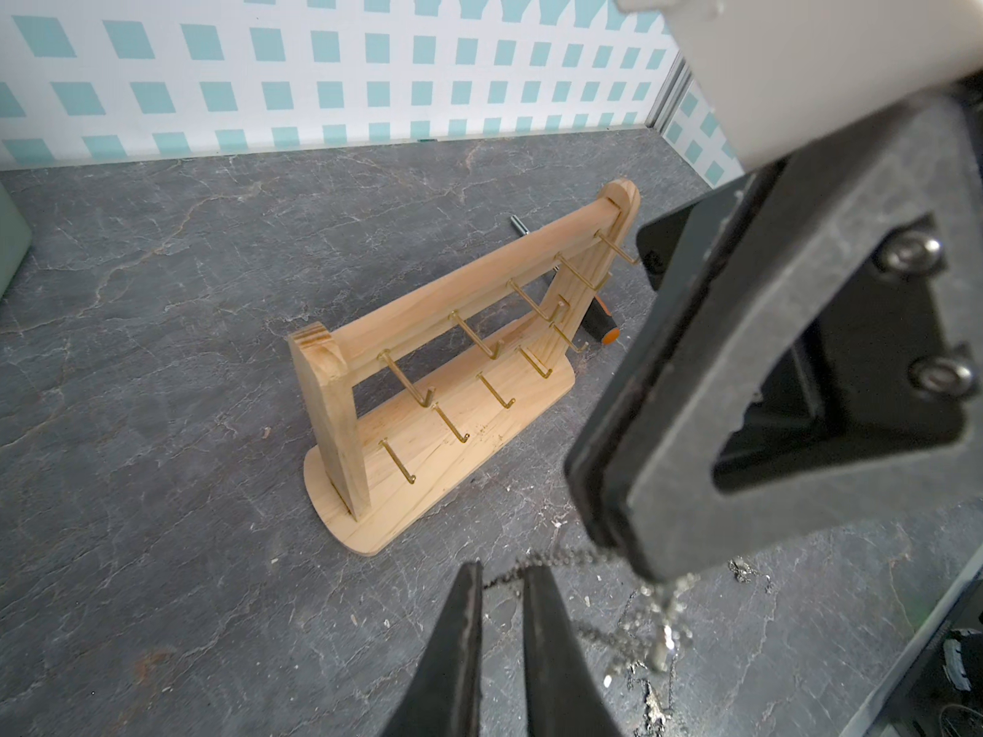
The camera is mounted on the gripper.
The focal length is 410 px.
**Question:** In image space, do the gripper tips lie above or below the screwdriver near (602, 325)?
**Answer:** The gripper tips appear below the screwdriver near (602, 325) in the frame.

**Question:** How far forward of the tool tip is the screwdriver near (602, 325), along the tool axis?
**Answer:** The screwdriver near (602, 325) is 13.2 inches ahead.

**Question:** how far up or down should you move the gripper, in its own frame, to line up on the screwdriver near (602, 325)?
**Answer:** Shift 3.1 inches down.

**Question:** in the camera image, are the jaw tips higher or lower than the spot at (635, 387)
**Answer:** The jaw tips are lower in the camera image.

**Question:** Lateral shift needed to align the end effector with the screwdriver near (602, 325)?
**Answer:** Close to 4.2 inches right.

